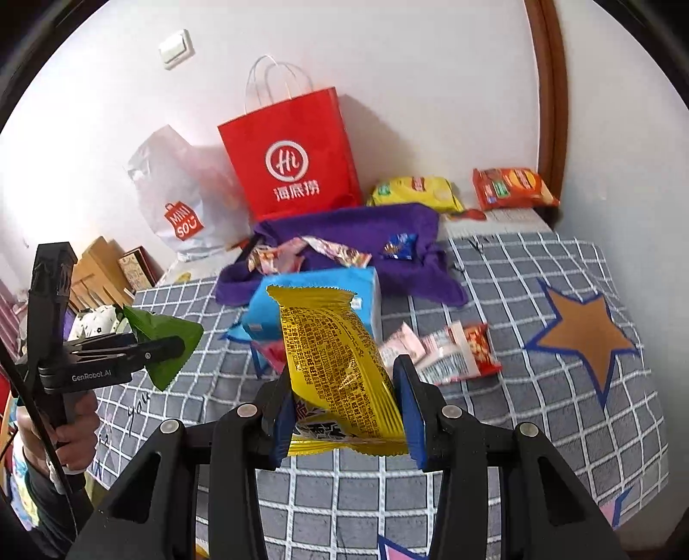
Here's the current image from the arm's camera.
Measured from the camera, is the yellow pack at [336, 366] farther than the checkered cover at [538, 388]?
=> No.
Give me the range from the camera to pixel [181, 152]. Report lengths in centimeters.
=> About 40.6 cm.
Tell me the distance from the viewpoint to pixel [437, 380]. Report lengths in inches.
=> About 9.5 in.
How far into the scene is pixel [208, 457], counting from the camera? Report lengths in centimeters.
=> About 6.3 cm.
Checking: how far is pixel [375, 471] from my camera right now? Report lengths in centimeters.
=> About 19.8 cm.
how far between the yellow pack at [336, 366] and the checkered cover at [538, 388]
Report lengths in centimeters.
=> About 23.5 cm.
